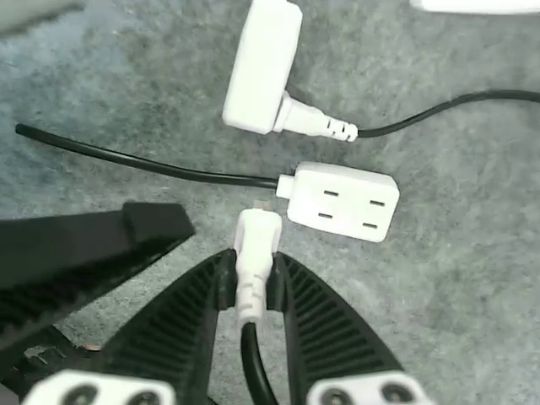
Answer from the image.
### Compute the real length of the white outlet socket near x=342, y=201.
I'd put the white outlet socket near x=342, y=201 at 5.8 cm.

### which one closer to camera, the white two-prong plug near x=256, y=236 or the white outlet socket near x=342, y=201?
the white two-prong plug

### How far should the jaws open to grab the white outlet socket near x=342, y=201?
Best guess: 3.3 cm.

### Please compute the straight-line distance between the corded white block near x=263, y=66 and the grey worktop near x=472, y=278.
It's about 17.0 cm.

